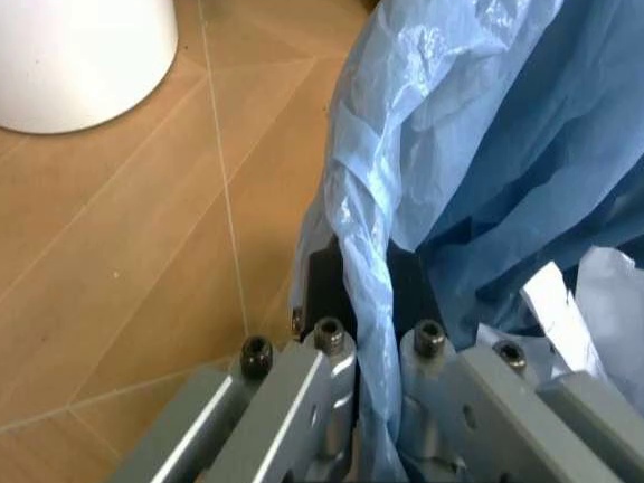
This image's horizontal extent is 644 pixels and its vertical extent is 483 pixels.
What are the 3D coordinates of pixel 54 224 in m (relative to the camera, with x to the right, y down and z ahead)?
(-0.351, -0.017, 0.473)

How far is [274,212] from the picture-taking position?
520 mm

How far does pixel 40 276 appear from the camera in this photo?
441mm

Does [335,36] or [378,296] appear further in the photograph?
[335,36]

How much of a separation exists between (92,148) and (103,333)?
22.9 centimetres

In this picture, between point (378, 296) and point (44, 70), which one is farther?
point (44, 70)

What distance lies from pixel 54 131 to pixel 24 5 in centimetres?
14.5

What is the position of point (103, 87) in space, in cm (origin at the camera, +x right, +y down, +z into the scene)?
(-31.2, -16.5, 51.5)

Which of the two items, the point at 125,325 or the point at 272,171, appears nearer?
the point at 125,325

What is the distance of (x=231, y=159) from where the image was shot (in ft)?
1.806

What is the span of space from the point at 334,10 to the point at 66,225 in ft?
1.863

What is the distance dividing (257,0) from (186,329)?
53.5cm

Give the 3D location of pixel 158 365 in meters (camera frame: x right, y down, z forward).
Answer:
(-0.188, 0.107, 0.414)

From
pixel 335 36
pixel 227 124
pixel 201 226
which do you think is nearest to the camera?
pixel 201 226

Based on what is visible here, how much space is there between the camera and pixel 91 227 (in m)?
0.477

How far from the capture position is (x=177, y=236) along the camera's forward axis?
48.5 centimetres

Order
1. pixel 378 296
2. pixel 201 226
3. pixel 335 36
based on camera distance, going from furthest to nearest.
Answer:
pixel 335 36 → pixel 201 226 → pixel 378 296

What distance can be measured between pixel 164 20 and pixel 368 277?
23.68 inches

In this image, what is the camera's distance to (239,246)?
49.0 centimetres

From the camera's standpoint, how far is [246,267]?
0.479 m

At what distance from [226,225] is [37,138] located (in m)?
0.301

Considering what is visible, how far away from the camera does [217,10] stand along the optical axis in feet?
2.293

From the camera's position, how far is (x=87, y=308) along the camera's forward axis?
43.2 cm
